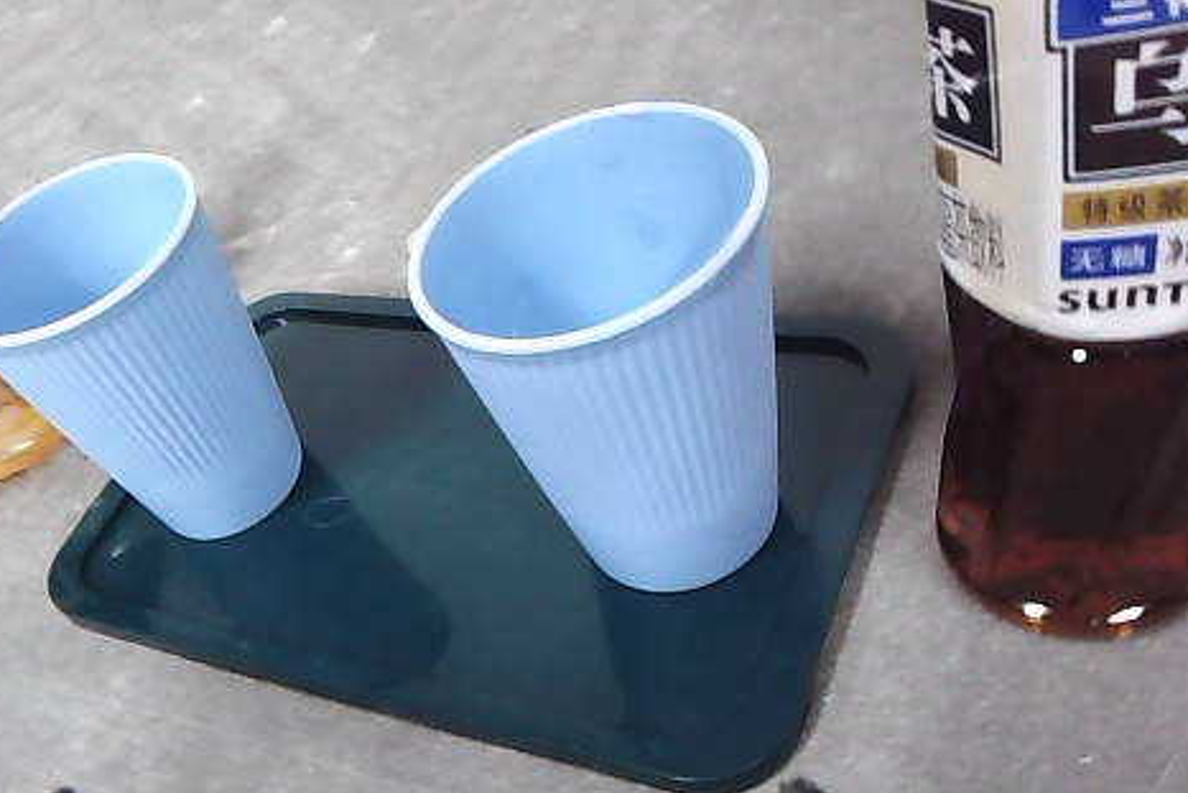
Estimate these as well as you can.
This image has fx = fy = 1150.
Suppose the blue cup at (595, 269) is moved to where the bottle at (1077, 52) now sits. Which way does it go in the image, right or left? right
If objects are stored in an array ordered by image column, with index 0 at the left, which gets the last index: the blue cup or the bottle at (1077, 52)? the bottle
If the blue cup and the bottle at (1077, 52) were lined up directly in front of the lens without changing how far each is from it, which would be at least partly hidden, the bottle at (1077, 52) or the blue cup? the blue cup
If the bottle at (1077, 52) were put where the blue cup is and the blue cup where the bottle at (1077, 52) is, would the blue cup be moving toward the camera? yes
